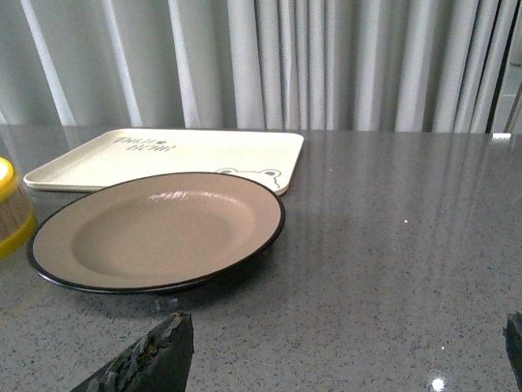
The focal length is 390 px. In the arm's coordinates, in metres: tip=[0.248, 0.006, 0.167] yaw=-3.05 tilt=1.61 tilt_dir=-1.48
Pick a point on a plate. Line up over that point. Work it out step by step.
Plate: at (164, 232)
Going straight down, the gripper lands: below the image
Gap right in the image ≈ -0.162 m
Gap up in the image ≈ 0.271 m
Image right, in the arm's axes = (cos(yaw), sin(yaw)) = (cos(-3.05), sin(-3.05)) = (-0.996, -0.091)
Image up, in the arm's axes = (-sin(yaw), cos(yaw)) = (0.091, -0.996)
Move = gap right × image right + gap up × image up = -0.162 × (-0.996, -0.091) + 0.271 × (0.091, -0.996) = (0.186, -0.255) m
New position = tip + move = (0.248, 0.006) + (0.186, -0.255) = (0.434, -0.249) m
Distance to move = √(0.186² + (-0.255)²) = 0.316 m
Lined up already (within 0.02 m)? 0.316 ≥ 0.02, so no
